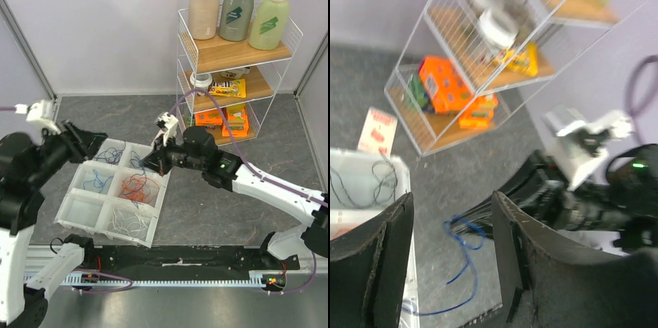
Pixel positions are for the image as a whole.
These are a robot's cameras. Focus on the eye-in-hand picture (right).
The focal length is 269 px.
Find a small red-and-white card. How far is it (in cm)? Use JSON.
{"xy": [378, 131], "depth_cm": 58.6}
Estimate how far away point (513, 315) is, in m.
0.10
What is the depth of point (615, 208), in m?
0.29
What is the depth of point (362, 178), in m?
0.55
